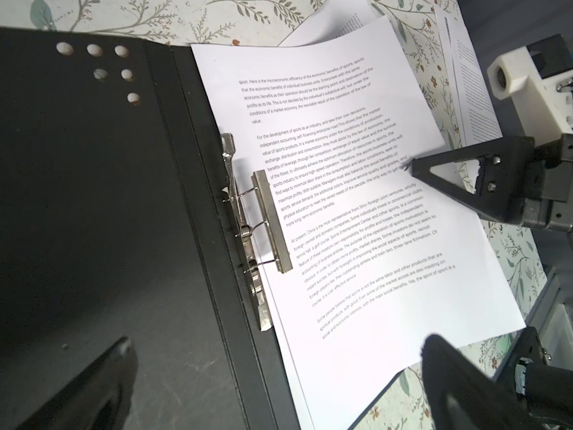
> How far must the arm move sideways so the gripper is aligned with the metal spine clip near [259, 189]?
For the metal spine clip near [259, 189]: 0.4 inches to the left.
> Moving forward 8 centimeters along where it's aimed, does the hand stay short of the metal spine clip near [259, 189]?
yes
